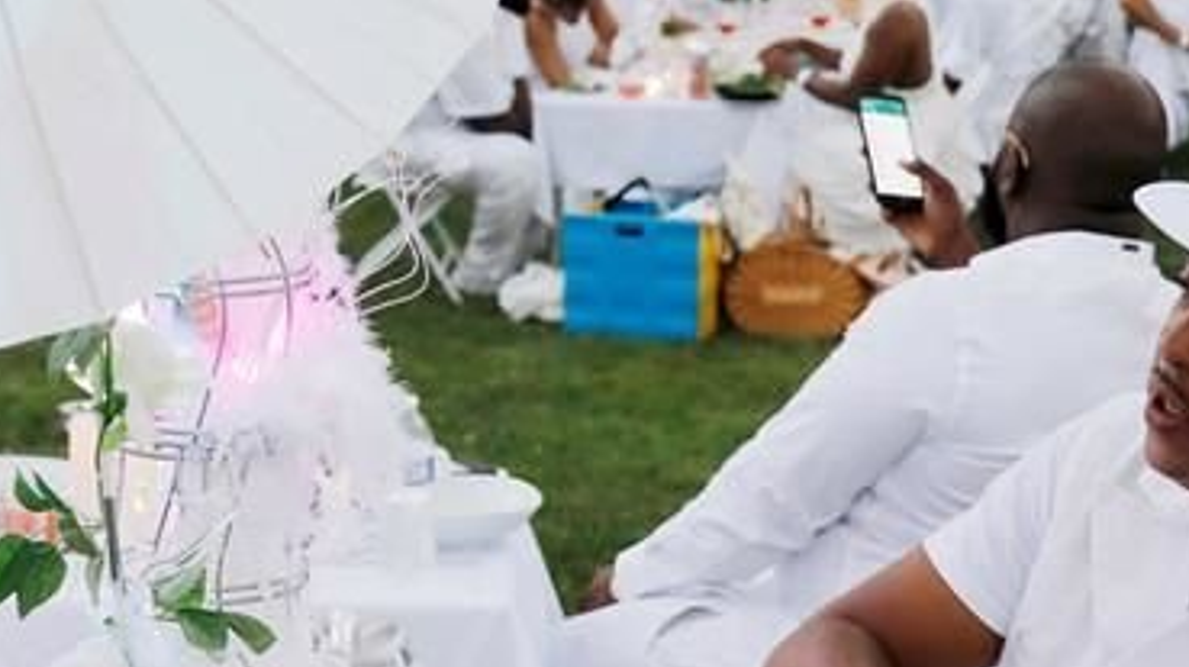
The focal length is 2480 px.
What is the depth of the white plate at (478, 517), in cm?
403.5
